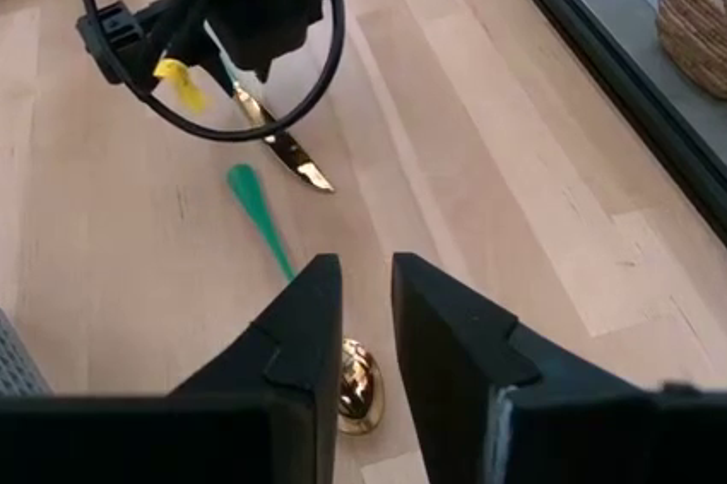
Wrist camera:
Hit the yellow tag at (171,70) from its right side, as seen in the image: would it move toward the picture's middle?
no

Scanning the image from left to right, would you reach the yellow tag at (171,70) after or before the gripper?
before

